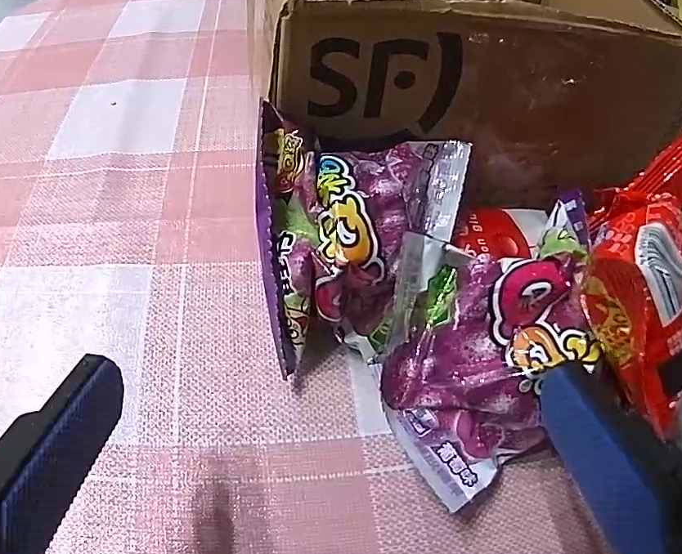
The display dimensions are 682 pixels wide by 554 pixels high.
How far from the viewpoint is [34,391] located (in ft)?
0.624

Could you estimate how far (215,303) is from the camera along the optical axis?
232 millimetres

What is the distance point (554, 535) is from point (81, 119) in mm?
378

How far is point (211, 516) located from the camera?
6.70 inches

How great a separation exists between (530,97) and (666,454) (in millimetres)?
182

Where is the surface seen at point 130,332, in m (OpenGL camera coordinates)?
(-0.096, -0.027, -0.217)

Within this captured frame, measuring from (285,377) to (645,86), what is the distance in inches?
8.97

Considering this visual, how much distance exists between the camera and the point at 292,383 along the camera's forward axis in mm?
211

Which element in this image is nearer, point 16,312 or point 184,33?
point 16,312

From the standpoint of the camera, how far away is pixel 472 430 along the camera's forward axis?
18.0cm

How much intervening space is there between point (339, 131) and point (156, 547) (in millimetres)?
183

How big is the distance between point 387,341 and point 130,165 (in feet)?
0.650

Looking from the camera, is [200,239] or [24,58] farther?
[24,58]

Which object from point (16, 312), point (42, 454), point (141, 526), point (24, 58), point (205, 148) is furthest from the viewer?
point (24, 58)

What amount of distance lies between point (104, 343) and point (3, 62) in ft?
1.147

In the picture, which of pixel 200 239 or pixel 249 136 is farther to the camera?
pixel 249 136

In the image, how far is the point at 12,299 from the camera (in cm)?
21.7

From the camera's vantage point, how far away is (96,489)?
169 mm

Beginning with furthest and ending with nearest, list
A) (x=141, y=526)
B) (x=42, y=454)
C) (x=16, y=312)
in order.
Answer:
(x=16, y=312), (x=141, y=526), (x=42, y=454)

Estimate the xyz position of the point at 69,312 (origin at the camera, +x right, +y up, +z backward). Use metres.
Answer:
(-0.130, -0.020, -0.218)

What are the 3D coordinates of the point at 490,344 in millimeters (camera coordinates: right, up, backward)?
(54, -25, -176)

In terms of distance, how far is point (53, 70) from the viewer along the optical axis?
36.2 centimetres

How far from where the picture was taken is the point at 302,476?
185 mm
